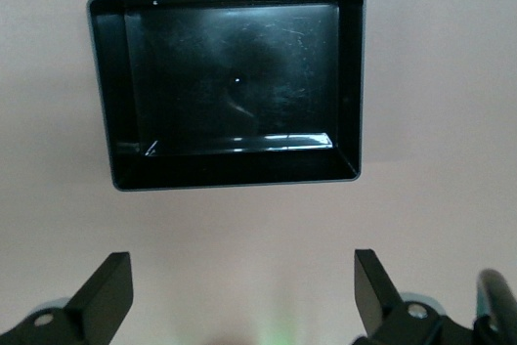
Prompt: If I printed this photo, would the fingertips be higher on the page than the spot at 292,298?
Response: Yes

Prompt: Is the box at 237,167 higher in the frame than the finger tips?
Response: Yes

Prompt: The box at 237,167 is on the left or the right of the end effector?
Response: Left

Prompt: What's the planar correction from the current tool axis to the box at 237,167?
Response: Left by 3 centimetres, down by 5 centimetres

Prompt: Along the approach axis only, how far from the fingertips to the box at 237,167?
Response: 37 centimetres

